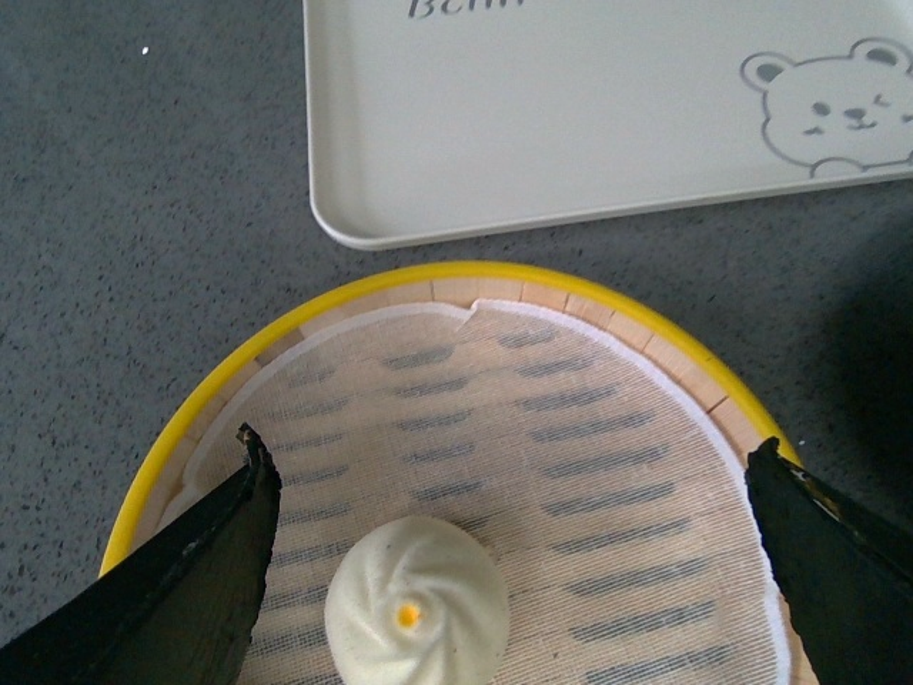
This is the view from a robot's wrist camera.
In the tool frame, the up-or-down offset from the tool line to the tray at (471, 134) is 13 millimetres up.
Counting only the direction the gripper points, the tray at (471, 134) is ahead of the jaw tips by 271 millimetres.
